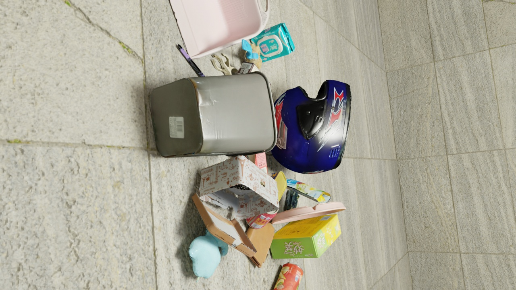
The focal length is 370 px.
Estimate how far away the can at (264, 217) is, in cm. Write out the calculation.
Opposite edges: (245, 220), (278, 209)
True span parallel to the image plane: about 9.5 cm
Span in the image = sqrt((278 - 245)^2 + (220 - 209)^2) = 35 px
Depth = focal length * true span / span in the image = 370 * 9.5 / 35 = 100.4 cm
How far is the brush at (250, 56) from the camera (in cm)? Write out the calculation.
Opposite edges: (250, 42), (258, 69)
True span parallel to the image plane: about 8.1 cm
Span in the image = sqrt((258 - 250)^2 + (69 - 42)^2) = 28 px
Depth = focal length * true span / span in the image = 370 * 8.1 / 28 = 107.0 cm
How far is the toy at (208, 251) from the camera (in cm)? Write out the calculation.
Opposite edges: (223, 241), (198, 278)
True span parallel to the image plane: about 10.4 cm
Span in the image = sqrt((223 - 198)^2 + (278 - 241)^2) = 45 px
Depth = focal length * true span / span in the image = 370 * 10.4 / 45 = 85.5 cm
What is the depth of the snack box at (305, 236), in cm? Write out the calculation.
Opposite edges: (270, 246), (341, 232)
True span parallel to the image plane: about 22.8 cm
Span in the image = sqrt((341 - 270)^2 + (246 - 232)^2) = 72 px
Depth = focal length * true span / span in the image = 370 * 22.8 / 72 = 117.2 cm
